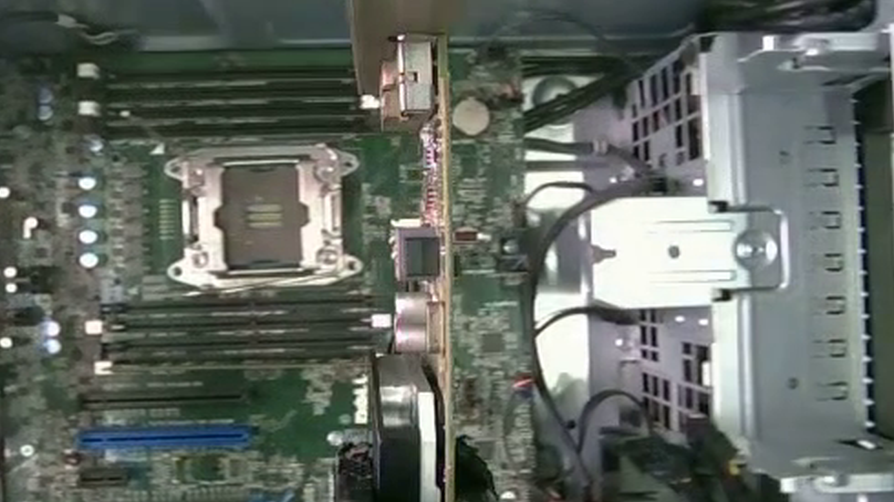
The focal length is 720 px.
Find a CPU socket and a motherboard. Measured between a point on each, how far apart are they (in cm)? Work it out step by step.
CPU socket: pixel (259, 205), depth ≈ 38.7 cm
Motherboard: pixel (179, 236), depth ≈ 38.6 cm
Difference in the image plane ≈ 4.6 cm
Depth difference = 38.7 − 38.6 = 0.1 cm
Distance = √(difference in the image plane² + depth difference²) = √(4.6² + 0.1²) = 4.6 cm
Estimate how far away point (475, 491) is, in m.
0.13
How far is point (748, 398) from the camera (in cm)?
31.3
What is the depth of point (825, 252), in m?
0.32
